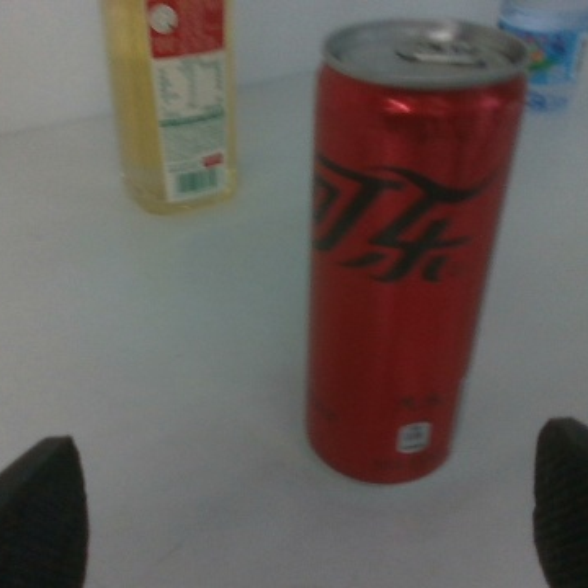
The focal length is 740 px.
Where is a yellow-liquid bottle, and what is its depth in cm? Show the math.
Location: (170, 59)
Endpoints: (114, 107), (235, 102)
Span in the image = sqrt((235 - 114)^2 + (107 - 102)^2) = 121 px
Physical span ≈ 6.7 cm
Distance = focal length * physical span / span in the image = 740 * 6.7 / 121 = 41.0 cm
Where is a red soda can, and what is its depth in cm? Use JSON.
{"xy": [422, 79], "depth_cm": 17.7}
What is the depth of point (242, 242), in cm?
40.7
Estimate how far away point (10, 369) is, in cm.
31.6
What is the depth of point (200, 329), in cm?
34.0
